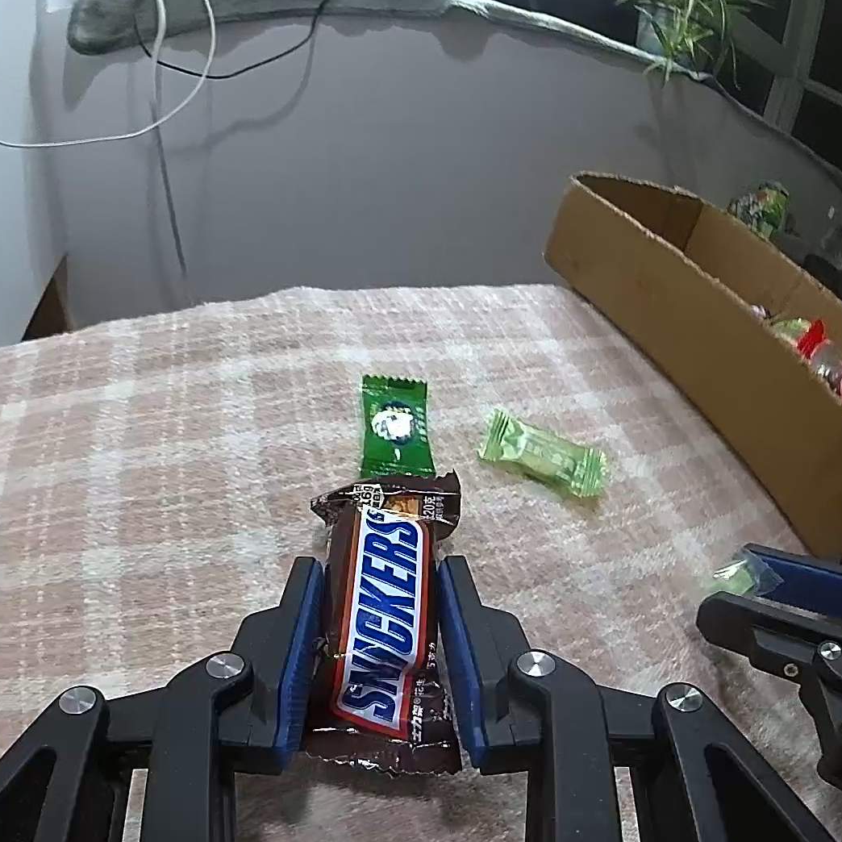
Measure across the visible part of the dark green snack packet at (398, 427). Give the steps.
Physical size ≈ 2.2 cm
Opposite edges: (364, 427), (427, 427)
Size in the image = 427 - 364 = 63 px
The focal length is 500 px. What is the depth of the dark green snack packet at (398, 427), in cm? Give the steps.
Distance from the camera = focal length * physical size / size in the image = 500 * 2.2 / 63 = 17.5 cm
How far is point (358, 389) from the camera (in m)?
0.185
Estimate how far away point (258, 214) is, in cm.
55.2
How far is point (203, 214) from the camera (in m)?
0.533
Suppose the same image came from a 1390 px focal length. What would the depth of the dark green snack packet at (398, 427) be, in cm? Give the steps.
Distance from the camera = focal length * physical size / size in the image = 1390 * 2.2 / 63 = 48.5 cm
